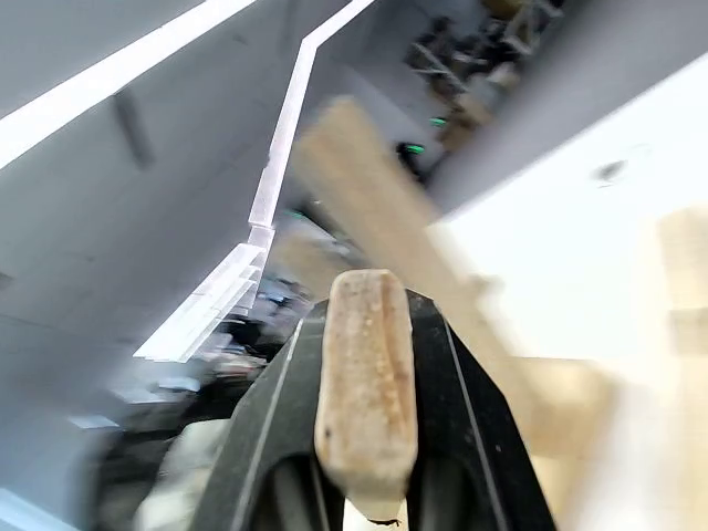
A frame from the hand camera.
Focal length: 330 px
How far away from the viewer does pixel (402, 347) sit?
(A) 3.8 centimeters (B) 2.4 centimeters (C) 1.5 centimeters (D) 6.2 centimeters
(D) 6.2 centimeters
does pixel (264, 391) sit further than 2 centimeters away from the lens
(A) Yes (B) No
(A) Yes
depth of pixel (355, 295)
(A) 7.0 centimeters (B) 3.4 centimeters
(A) 7.0 centimeters
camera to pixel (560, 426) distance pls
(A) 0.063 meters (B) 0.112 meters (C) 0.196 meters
(C) 0.196 meters
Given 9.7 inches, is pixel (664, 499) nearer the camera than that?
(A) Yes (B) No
(A) Yes
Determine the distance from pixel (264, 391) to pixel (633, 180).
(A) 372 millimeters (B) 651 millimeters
(A) 372 millimeters
